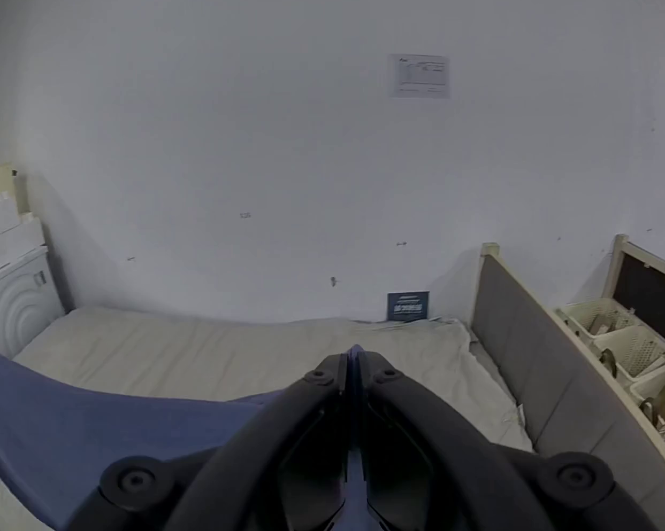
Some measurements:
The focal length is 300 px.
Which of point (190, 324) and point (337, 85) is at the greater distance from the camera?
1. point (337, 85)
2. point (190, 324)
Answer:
2.
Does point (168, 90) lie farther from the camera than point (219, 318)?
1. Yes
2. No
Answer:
2.
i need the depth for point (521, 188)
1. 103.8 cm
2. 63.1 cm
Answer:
1.
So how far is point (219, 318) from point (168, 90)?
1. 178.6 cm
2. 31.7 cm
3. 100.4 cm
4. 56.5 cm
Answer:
3.
